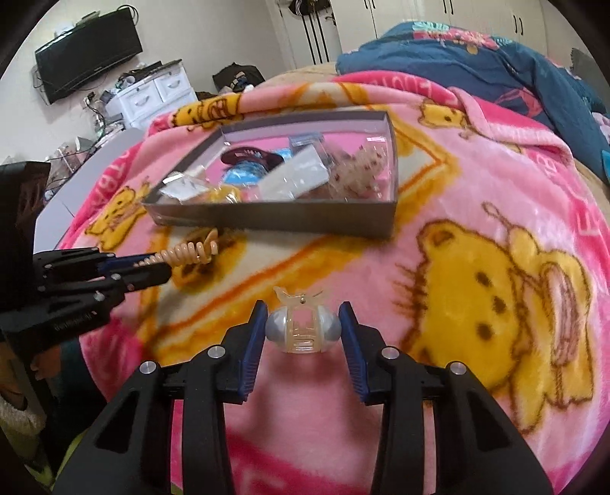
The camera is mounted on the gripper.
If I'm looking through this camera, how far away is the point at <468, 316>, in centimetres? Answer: Approximately 12.5 cm
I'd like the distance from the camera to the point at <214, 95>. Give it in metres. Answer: Approximately 1.392 m
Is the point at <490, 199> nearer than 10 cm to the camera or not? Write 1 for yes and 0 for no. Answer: 0
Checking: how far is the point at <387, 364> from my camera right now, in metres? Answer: Approximately 0.068 m
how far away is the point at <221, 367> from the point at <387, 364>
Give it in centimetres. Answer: Approximately 5.7 cm
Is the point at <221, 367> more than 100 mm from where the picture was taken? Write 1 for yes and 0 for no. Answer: 0
